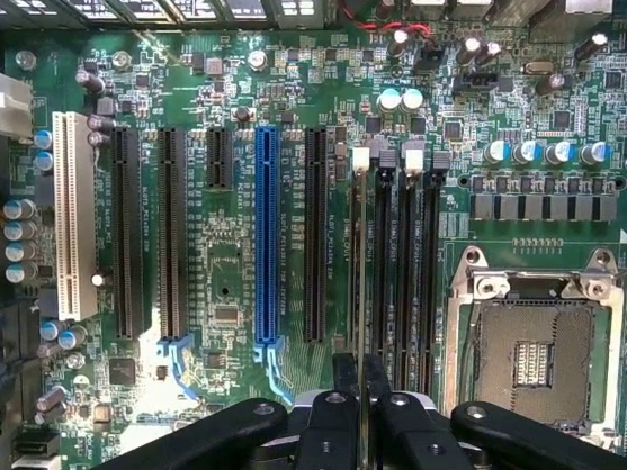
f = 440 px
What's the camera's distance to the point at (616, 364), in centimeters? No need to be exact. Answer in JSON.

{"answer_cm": 19}

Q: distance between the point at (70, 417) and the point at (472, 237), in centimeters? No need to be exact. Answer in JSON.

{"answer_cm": 20}

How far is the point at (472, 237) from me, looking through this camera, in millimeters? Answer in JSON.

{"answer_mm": 188}

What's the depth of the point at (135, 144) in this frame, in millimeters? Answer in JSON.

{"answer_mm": 188}

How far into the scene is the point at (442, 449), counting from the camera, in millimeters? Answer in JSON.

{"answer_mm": 85}

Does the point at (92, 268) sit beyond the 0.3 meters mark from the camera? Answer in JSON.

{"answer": false}

